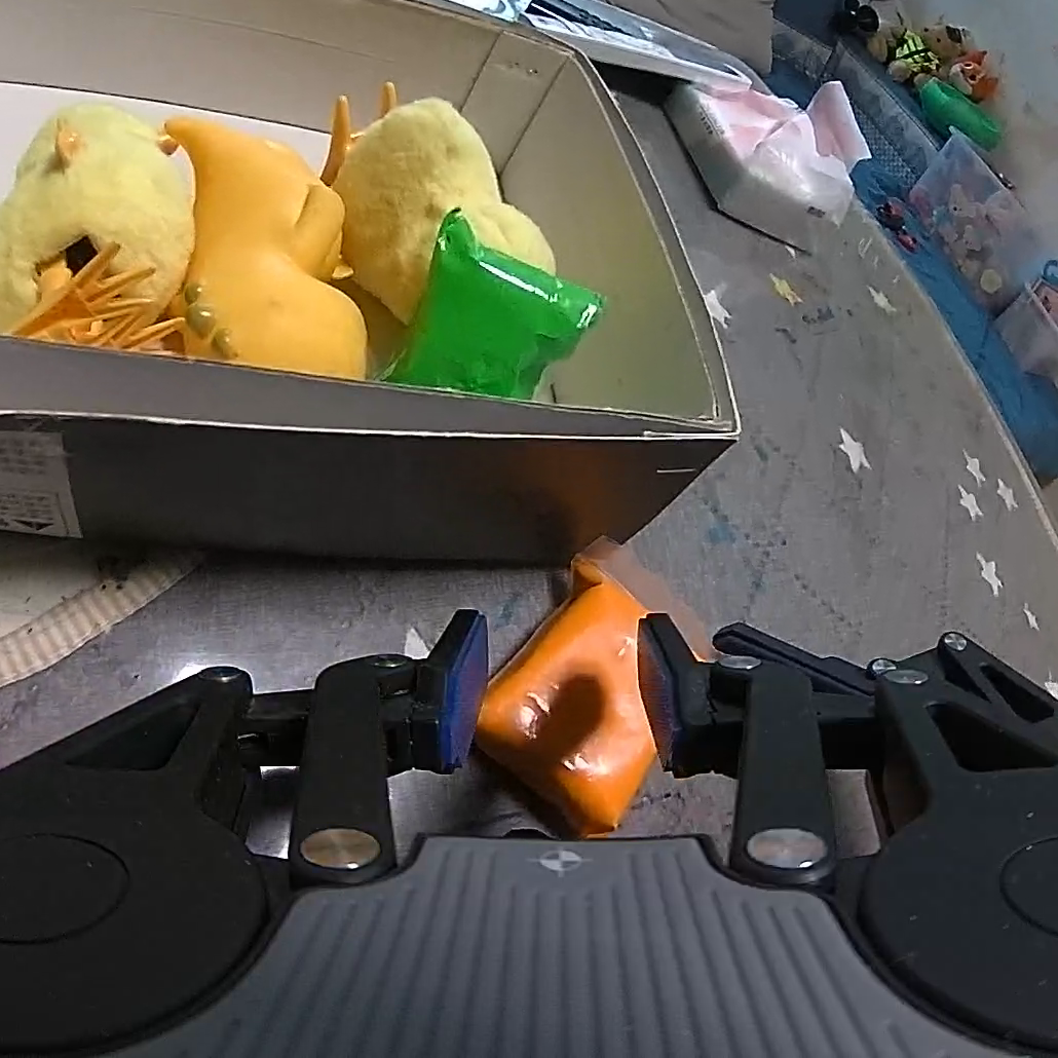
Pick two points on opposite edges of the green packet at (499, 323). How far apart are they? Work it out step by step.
Real span: about 4.0 cm
Endpoints: (423, 296), (574, 351)
Span in pixels = sqrt((574 - 423)^2 + (351 - 296)^2) = 161 px
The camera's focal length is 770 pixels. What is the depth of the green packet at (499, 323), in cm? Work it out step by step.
Distance from the camera = focal length * real span / span in pixels = 770 * 4.0 / 161 = 19.1 cm
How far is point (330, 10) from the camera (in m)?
0.237
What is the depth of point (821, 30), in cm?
202.7
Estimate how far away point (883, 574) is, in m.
0.307
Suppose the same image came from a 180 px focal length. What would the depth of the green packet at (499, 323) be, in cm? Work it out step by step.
Distance from the camera = focal length * real span / span in pixels = 180 * 4.0 / 161 = 4.5 cm
